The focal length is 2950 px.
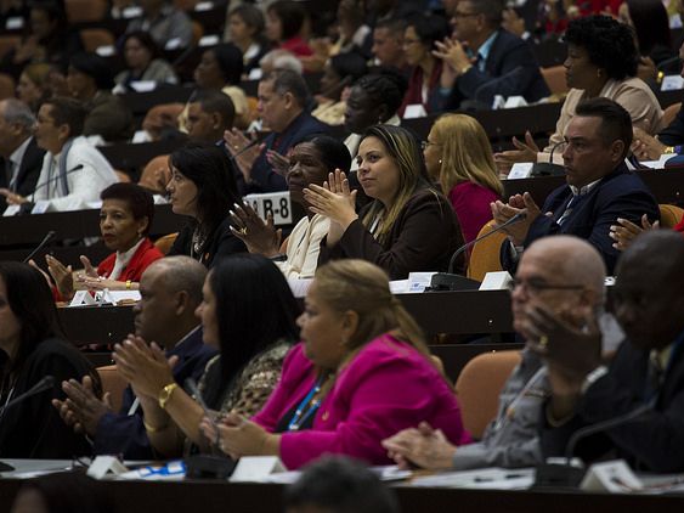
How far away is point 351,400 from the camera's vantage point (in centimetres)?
624

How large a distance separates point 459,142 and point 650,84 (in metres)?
2.40

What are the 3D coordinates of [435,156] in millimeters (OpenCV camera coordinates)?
(339, -363, 10703)

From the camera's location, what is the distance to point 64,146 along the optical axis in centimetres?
1435

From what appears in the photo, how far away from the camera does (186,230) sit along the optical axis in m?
10.7

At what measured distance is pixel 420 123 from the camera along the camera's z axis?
43.8 ft

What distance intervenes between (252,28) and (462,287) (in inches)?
445

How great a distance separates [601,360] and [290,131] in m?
7.35

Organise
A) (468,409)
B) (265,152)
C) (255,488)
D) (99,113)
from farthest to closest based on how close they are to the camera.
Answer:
(99,113) > (265,152) > (468,409) > (255,488)

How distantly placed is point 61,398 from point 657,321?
9.39 ft

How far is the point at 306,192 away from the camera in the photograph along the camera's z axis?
9.19 metres

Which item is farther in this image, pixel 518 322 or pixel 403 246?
pixel 403 246

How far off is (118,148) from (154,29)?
580cm

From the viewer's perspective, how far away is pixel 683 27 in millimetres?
14376

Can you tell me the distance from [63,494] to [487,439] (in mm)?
910

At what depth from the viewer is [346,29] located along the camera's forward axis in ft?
62.4

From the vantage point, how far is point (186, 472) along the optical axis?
6.21m

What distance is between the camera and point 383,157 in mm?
9344

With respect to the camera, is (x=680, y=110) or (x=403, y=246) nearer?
(x=403, y=246)

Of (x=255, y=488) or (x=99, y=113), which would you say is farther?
(x=99, y=113)

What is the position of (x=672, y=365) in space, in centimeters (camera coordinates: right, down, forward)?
(61, 20, 548)

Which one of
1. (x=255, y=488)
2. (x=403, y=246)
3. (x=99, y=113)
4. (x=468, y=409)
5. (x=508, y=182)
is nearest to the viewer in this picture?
(x=255, y=488)

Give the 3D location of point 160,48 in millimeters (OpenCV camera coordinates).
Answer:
(-1266, -1457, 20655)
